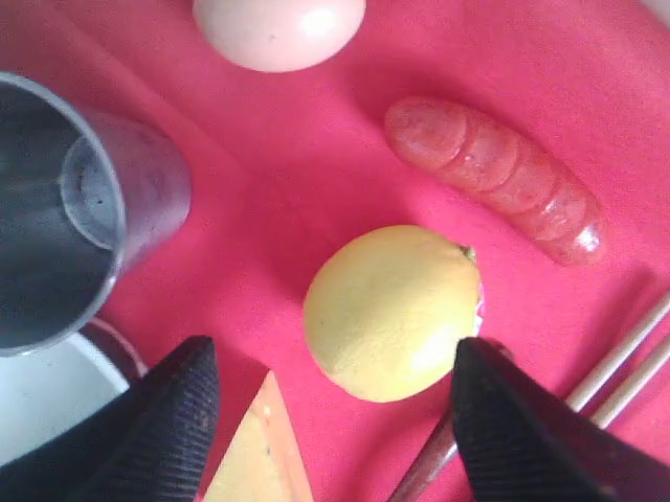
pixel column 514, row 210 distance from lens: 0.18m
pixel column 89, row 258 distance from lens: 0.21m
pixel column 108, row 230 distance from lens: 0.22m
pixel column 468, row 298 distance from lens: 0.17m
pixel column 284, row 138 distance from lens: 0.20m
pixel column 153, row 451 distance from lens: 0.08m
